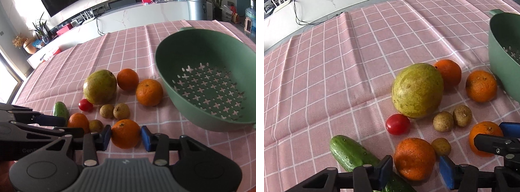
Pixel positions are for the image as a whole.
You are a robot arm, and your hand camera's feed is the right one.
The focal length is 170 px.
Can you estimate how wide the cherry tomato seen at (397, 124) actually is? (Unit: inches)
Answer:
That'd be about 1.2 inches.
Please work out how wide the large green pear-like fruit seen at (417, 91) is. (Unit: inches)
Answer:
About 2.4 inches, judging by the image.
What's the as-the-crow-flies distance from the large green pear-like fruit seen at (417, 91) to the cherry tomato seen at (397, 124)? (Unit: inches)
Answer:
It's about 1.8 inches.
